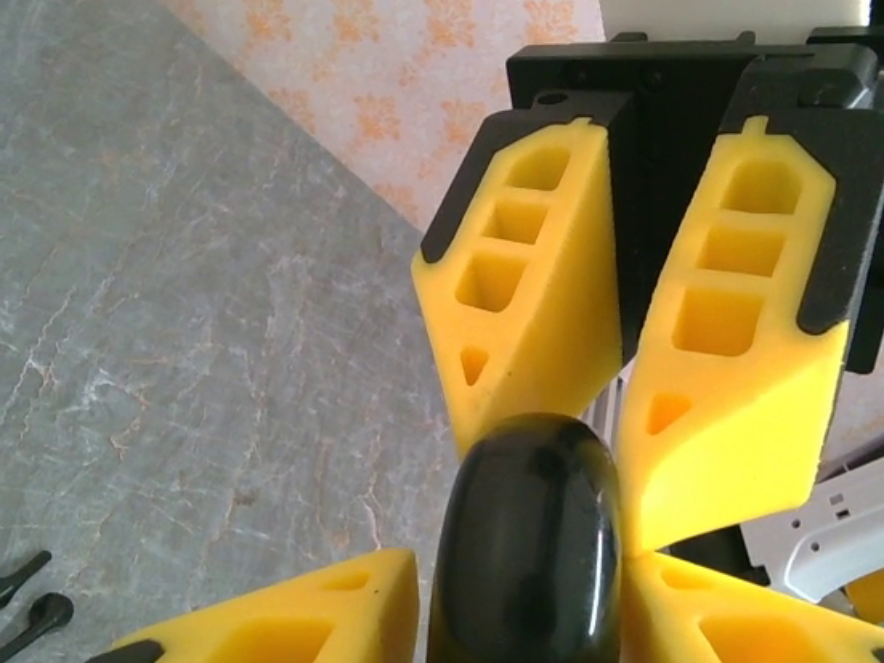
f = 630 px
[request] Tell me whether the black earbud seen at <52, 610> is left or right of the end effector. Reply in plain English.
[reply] Looks like left.
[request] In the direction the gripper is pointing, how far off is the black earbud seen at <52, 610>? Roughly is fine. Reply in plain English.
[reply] It's 12 centimetres.
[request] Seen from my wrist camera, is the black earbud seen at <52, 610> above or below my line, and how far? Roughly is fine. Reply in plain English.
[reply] Move 15 centimetres down.
